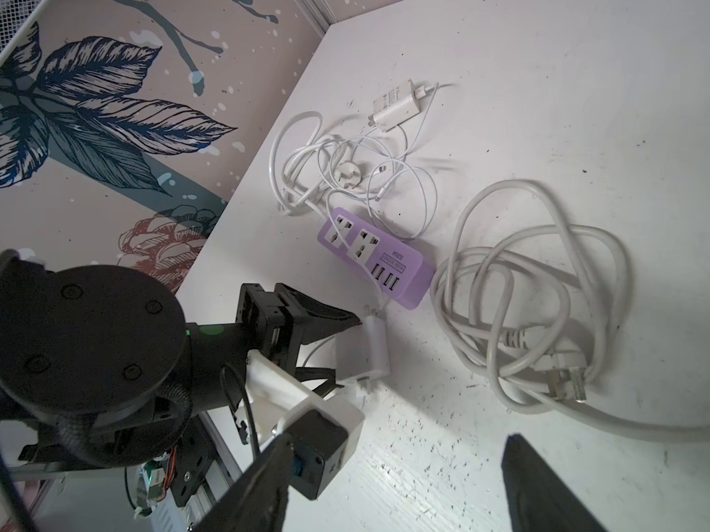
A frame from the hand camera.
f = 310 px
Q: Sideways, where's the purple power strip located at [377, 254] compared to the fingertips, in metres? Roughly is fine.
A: 0.02 to the left
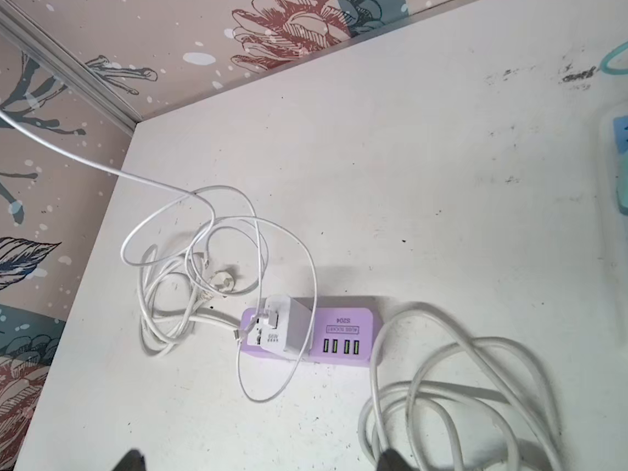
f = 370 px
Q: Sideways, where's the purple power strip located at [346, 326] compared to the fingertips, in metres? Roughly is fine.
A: 0.09 to the right
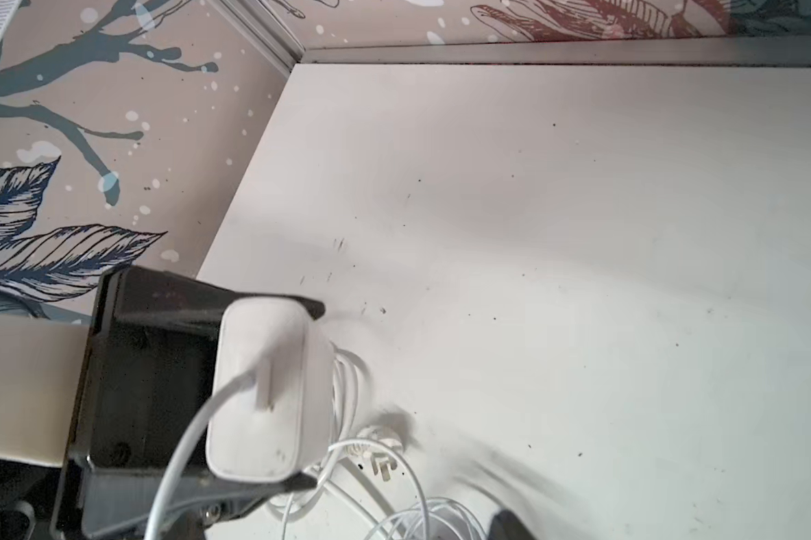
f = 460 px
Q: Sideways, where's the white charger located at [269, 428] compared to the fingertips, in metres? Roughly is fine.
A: 0.02 to the left
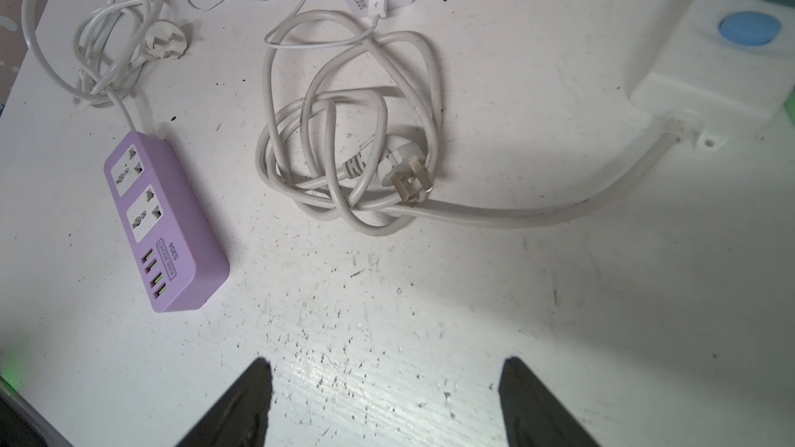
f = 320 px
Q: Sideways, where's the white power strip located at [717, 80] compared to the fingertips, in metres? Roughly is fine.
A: 0.16 to the right
